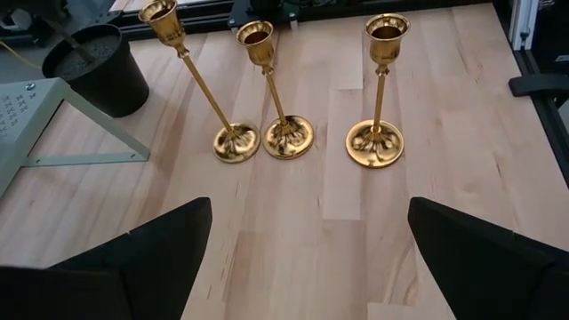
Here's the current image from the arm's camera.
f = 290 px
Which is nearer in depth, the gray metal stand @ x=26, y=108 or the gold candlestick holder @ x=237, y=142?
gray metal stand

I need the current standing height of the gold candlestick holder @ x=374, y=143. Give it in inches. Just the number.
6.3

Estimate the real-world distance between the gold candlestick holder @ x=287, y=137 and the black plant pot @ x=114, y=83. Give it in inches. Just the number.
10.4

